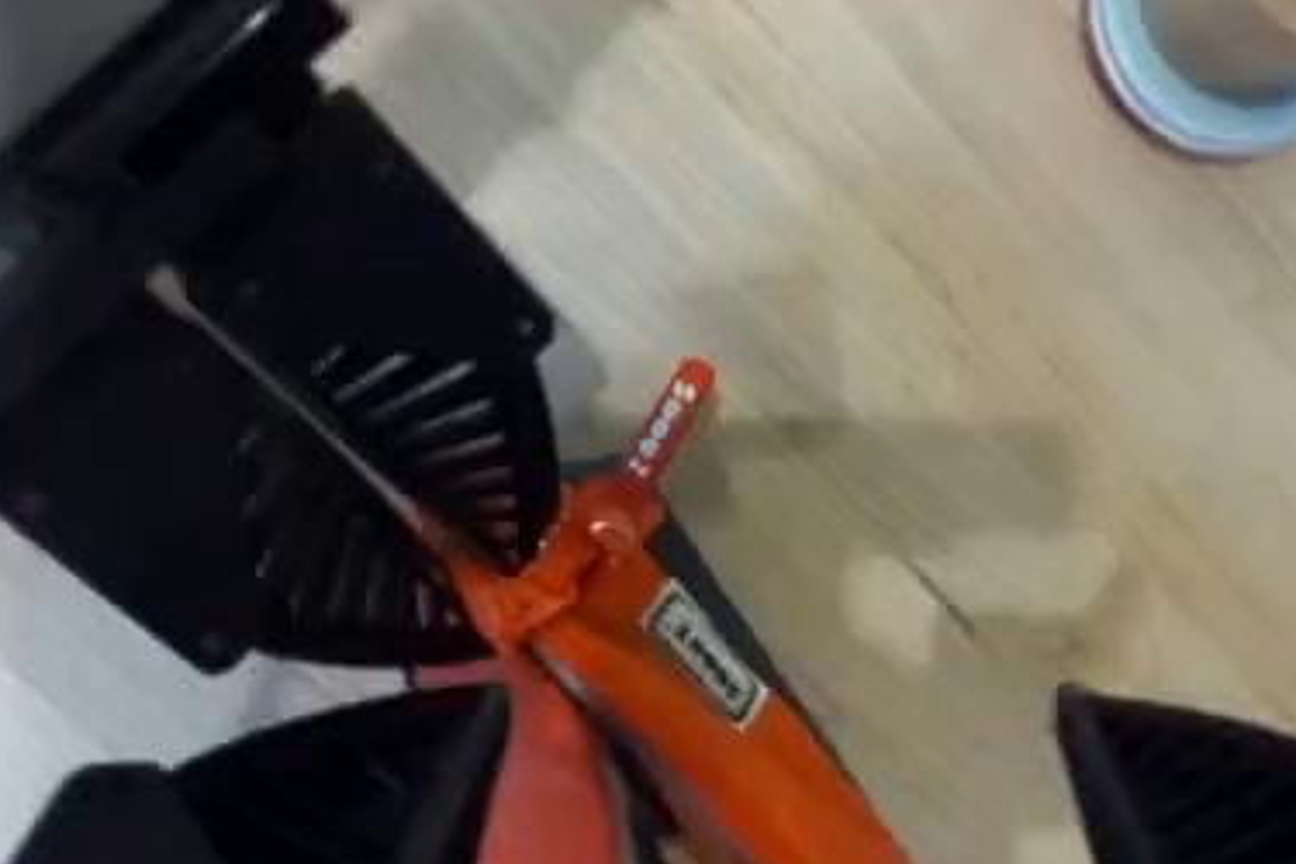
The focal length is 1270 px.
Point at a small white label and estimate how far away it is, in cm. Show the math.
Pixel: (679, 623)
Edges: (657, 601), (759, 714)
Size in the image = √((759 - 657)² + (714 - 601)²) = 152 px
Actual size ≈ 3.3 cm
Depth = focal length · actual size / size in the image = 1270 · 3.3 / 152 = 27.6 cm
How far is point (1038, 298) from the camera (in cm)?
35.0
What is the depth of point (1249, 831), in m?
0.144
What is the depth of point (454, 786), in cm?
15.5
